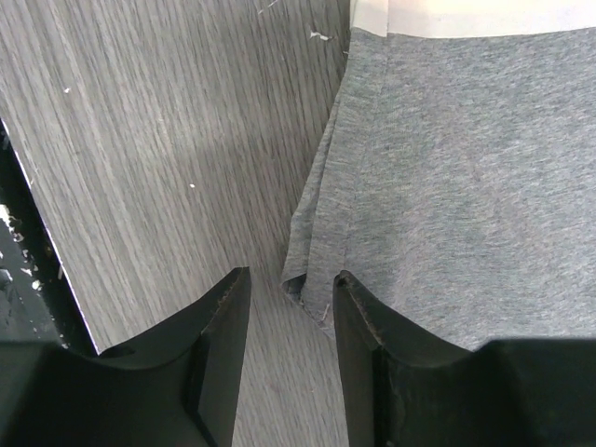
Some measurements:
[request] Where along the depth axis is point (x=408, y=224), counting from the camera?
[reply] 16.8cm
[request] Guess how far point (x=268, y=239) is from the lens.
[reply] 16.5cm
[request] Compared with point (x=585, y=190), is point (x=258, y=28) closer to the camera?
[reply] Yes
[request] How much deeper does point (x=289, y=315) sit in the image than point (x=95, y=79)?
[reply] 3.6cm
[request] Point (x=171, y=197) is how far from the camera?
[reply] 15.5cm
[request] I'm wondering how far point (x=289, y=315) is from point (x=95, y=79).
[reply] 11.8cm
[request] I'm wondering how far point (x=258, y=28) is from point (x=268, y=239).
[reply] 7.9cm
